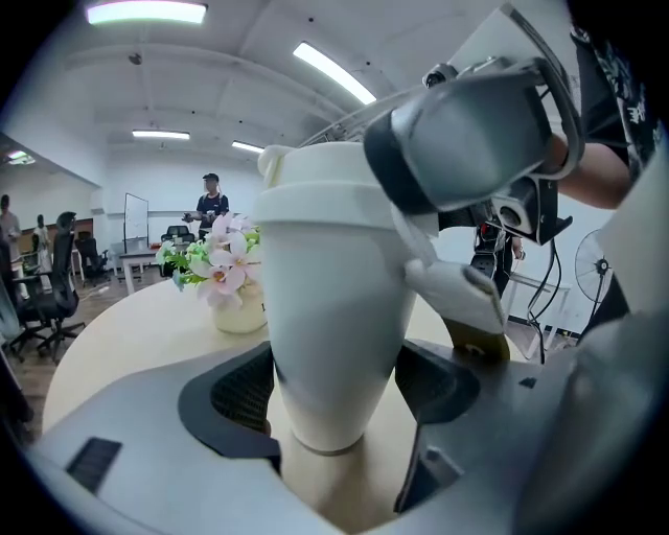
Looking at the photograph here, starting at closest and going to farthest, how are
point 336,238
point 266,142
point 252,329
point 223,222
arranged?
point 336,238, point 223,222, point 252,329, point 266,142

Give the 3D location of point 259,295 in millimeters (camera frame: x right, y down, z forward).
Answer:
(-126, 50, 251)

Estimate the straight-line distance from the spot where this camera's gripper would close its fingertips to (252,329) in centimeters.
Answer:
20.7

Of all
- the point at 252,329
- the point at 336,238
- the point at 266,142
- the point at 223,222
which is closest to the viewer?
the point at 336,238

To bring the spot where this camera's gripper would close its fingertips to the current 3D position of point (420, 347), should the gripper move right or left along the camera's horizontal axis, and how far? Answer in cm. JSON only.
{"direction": "right", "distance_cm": 3.0}

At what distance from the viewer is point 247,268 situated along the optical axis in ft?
0.624

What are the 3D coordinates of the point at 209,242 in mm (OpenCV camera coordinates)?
(-164, -30, 176)

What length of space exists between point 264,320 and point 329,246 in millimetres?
277

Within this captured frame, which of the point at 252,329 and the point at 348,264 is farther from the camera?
the point at 252,329

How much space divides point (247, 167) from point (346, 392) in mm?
5805

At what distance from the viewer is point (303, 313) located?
0.048 m

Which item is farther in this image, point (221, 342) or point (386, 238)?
point (221, 342)

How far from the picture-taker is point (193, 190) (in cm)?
323.9

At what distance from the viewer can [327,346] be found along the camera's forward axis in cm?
4.8

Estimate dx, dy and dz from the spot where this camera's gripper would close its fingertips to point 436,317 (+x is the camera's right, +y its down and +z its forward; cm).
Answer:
(24.2, 7.2, 22.8)

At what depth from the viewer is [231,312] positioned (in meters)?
0.219

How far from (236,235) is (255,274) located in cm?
5.6

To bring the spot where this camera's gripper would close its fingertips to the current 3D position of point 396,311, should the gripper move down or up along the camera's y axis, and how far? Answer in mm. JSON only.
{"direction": "up", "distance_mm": 38}

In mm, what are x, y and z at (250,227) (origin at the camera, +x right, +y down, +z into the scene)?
(-148, -68, 256)

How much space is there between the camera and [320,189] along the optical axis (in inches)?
1.59

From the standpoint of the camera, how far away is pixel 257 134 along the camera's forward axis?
3.132 meters

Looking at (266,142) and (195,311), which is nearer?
(195,311)

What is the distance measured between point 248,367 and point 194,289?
0.505 meters

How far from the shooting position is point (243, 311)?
0.227 metres

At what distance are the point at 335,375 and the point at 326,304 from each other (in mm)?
29

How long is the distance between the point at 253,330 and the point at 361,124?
13.697ft

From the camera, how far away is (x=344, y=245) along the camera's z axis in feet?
0.138
